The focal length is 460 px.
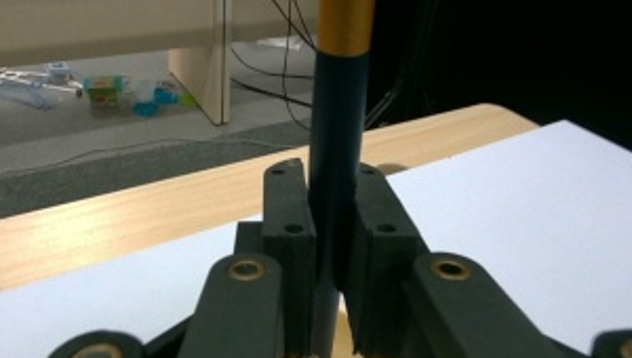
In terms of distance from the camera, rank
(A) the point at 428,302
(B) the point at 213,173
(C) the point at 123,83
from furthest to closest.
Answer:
1. (C) the point at 123,83
2. (B) the point at 213,173
3. (A) the point at 428,302

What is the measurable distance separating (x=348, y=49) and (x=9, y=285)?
0.321 m

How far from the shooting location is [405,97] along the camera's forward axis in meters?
1.449

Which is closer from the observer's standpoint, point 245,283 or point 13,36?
point 245,283

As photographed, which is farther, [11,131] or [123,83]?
[123,83]

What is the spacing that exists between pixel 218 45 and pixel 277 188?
162.4cm

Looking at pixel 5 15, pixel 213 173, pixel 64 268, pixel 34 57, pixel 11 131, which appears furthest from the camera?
pixel 11 131

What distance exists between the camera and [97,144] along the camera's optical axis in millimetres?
1597

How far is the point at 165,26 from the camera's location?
146.0cm

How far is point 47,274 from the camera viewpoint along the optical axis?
30.7 cm

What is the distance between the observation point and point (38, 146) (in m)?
1.534

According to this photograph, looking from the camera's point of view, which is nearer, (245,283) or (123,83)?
(245,283)

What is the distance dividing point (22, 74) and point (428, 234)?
218.5cm

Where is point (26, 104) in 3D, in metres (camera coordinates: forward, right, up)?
(1.753, -1.173, 0.302)

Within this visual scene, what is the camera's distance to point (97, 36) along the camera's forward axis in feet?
4.470

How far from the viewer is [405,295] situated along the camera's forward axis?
0.079 metres

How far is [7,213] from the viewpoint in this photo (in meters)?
1.258

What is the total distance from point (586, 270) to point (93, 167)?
4.850ft

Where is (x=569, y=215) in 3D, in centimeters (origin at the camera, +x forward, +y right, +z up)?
(40.9, 21.7, -3.1)

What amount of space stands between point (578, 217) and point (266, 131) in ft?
4.864

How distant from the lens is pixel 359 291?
85mm

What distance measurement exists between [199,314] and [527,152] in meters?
0.491

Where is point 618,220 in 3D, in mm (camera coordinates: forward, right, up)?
(413, 259, -35)
